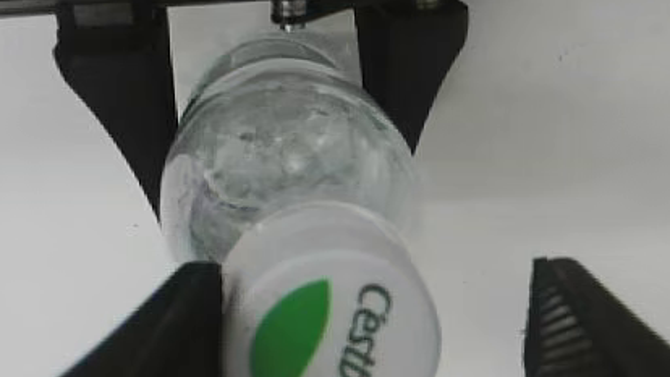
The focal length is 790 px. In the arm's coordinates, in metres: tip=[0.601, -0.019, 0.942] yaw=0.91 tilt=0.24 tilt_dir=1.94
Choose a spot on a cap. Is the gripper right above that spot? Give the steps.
Cap: at (334, 337)
Where the gripper would land: (381, 320)
Error right in the image ≈ -0.007 m
Error up in the image ≈ 0.003 m
Image right, in the arm's axes = (cos(yaw), sin(yaw)) = (cos(0.91), sin(0.91)) = (0.614, 0.790)
Image up, in the arm's axes = (-sin(yaw), cos(yaw)) = (-0.790, 0.614)
Move = error right × image right + error up × image up = -0.007 × (0.614, 0.790) + 0.003 × (-0.790, 0.614) = (-0.007, -0.004) m
New position = tip + move = (0.601, -0.019) + (-0.007, -0.004) = (0.594, -0.023) m
Distance to move = √((-0.007)² + (-0.004)²) = 0.008 m
Lined up (within 0.02 m)? 0.008 < 0.02, so yes
